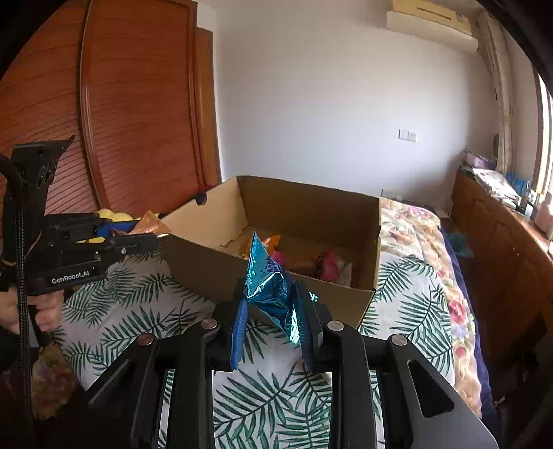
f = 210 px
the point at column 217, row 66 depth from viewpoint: 174.1 centimetres
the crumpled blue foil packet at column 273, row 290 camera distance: 11.0 centimetres
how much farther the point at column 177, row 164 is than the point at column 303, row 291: 99.6 centimetres
